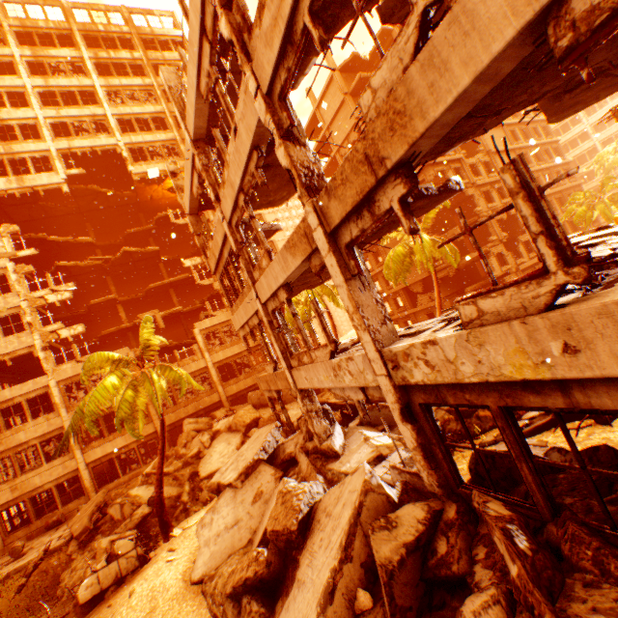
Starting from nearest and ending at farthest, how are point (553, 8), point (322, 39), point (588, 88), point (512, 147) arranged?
point (553, 8)
point (322, 39)
point (588, 88)
point (512, 147)

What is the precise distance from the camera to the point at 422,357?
4.72m

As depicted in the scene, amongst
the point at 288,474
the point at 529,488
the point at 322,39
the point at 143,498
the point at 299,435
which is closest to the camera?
the point at 529,488

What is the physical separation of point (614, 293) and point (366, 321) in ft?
10.9

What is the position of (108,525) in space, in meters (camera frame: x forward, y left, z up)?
(15.14, 9.82, -10.62)

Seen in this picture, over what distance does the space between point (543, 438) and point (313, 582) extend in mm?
5413

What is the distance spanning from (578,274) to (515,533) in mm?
2907

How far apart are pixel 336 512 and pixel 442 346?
12.9 feet

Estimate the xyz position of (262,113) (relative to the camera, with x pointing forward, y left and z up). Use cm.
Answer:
(616, 93, 390)

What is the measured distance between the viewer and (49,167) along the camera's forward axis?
26906 mm

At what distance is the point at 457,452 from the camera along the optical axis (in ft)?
27.7

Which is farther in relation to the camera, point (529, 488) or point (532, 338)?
point (529, 488)

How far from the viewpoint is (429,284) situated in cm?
3888

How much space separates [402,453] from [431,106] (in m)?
7.66

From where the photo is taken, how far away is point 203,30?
7480 millimetres

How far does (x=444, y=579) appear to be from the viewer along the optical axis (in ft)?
14.4

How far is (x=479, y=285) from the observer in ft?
98.9

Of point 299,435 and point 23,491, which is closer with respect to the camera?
point 299,435

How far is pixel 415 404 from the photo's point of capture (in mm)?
5422

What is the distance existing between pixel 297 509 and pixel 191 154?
11808mm

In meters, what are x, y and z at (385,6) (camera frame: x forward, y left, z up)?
(6.08, -1.51, 5.95)

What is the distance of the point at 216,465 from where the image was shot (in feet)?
56.0

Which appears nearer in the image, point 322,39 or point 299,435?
point 322,39
